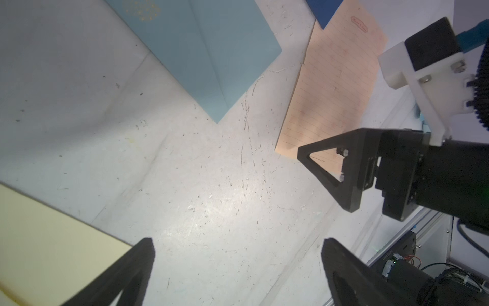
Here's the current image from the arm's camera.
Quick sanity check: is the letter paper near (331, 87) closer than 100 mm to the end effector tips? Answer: No
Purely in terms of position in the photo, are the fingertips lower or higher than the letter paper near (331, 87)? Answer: Lower
